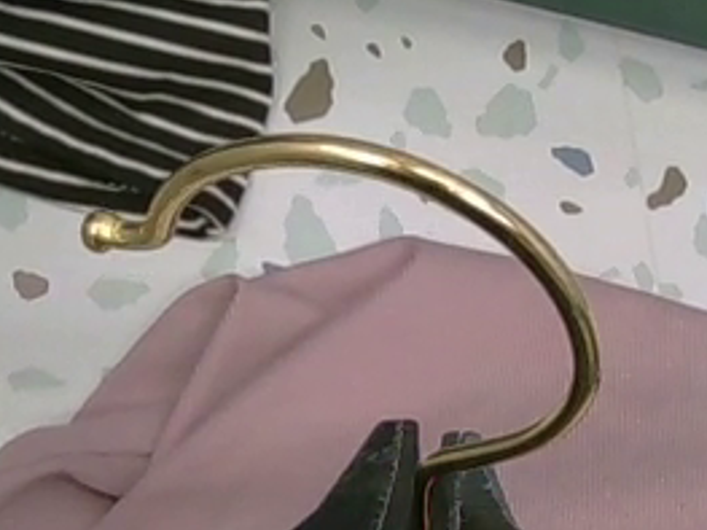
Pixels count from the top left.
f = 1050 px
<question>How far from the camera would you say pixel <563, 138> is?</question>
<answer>Estimated at 35.9 centimetres.</answer>
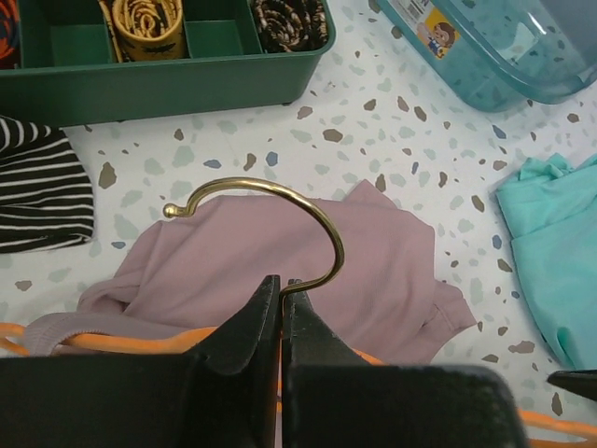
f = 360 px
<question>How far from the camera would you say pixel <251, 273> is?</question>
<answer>Estimated at 29.1 centimetres.</answer>
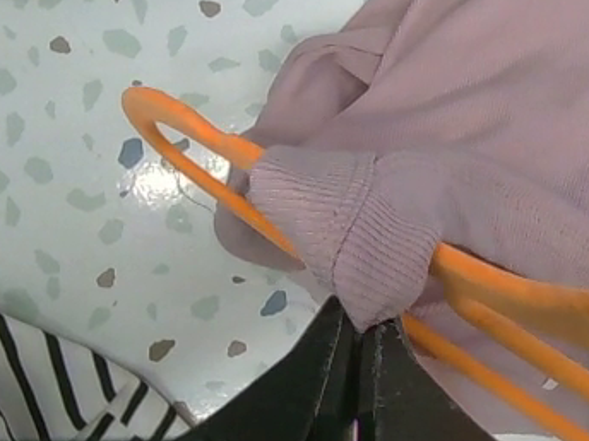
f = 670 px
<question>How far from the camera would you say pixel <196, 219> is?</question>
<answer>Estimated at 34.1 centimetres.</answer>
